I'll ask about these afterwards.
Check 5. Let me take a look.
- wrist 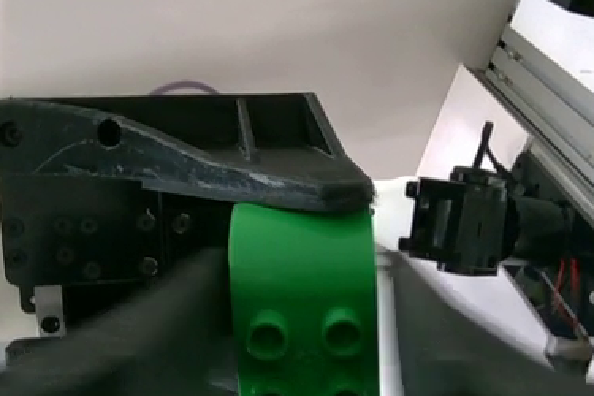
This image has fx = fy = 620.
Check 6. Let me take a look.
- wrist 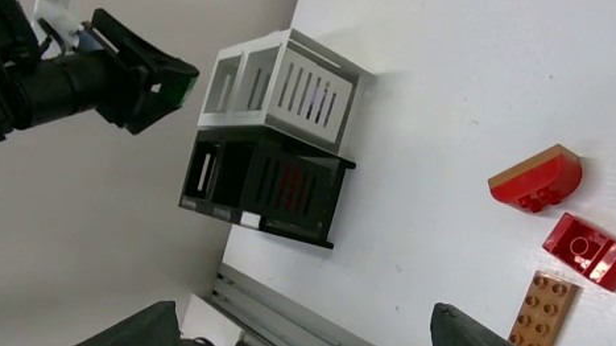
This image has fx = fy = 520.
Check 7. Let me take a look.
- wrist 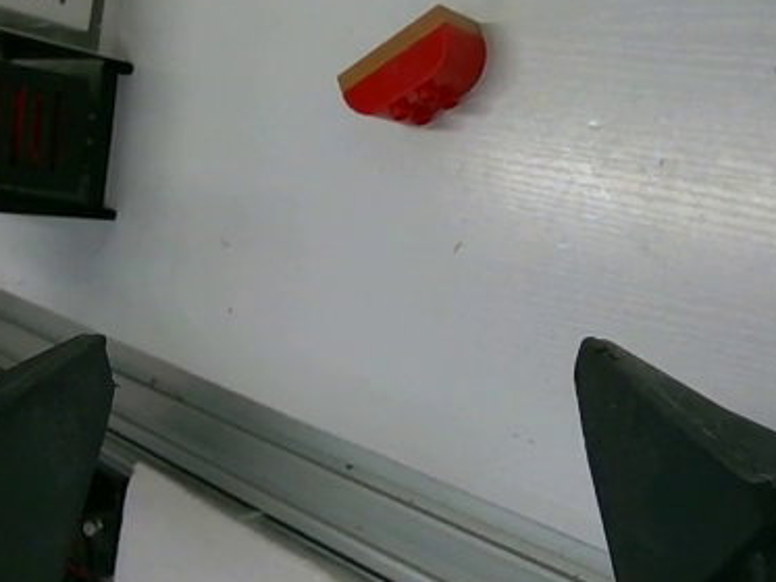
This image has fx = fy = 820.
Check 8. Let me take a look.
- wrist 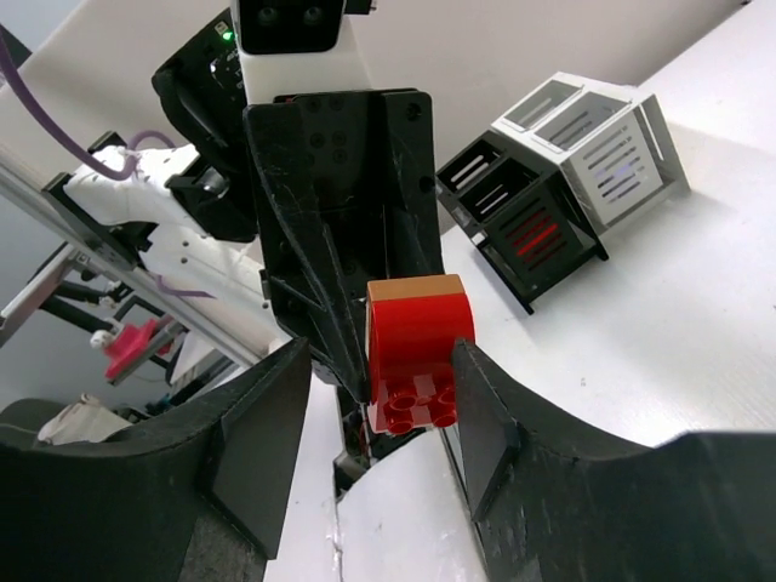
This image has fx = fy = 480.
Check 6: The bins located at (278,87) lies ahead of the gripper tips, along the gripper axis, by 406 mm.
